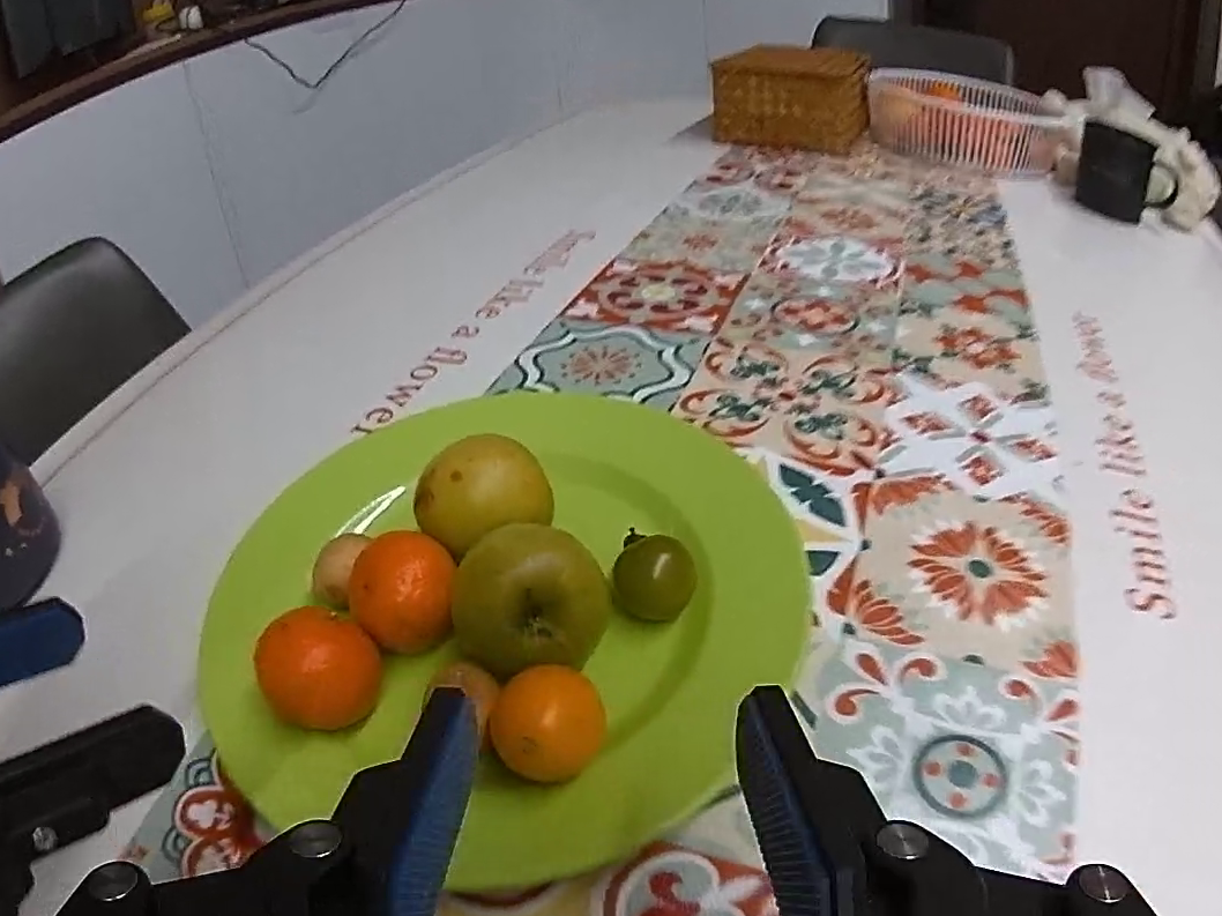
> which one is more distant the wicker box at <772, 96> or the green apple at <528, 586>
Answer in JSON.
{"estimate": "wicker box"}
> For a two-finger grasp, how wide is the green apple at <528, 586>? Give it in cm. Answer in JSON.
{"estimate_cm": 4.7}
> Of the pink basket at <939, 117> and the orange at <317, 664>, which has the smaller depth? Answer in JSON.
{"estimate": "orange"}
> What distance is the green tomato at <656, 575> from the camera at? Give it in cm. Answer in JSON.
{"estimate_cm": 23.1}
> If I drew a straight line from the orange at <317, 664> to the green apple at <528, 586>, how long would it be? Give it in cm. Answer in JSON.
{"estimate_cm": 6.9}
